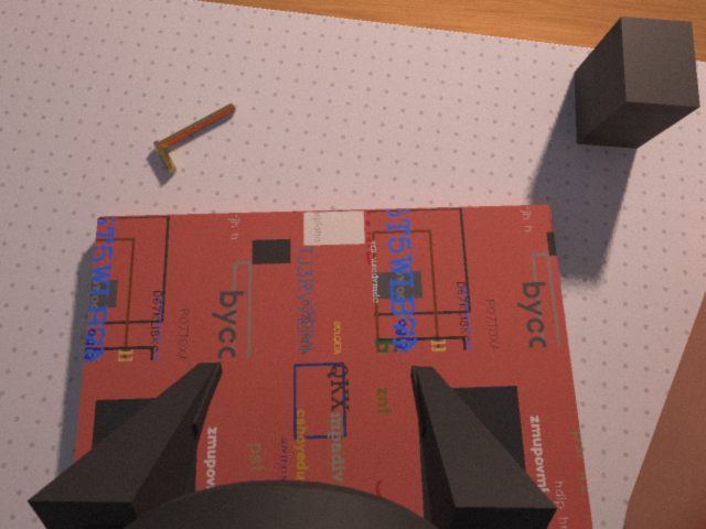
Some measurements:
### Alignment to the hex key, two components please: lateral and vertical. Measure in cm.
left: 6.3 centimeters, up: 5.6 centimeters

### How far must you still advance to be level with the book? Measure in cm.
2.5 centimeters

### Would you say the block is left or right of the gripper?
right

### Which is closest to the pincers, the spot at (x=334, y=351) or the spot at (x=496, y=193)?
the spot at (x=334, y=351)

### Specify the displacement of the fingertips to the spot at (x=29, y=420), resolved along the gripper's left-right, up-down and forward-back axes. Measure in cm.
left: 11.7 centimeters, down: 3.9 centimeters, forward: 1.1 centimeters

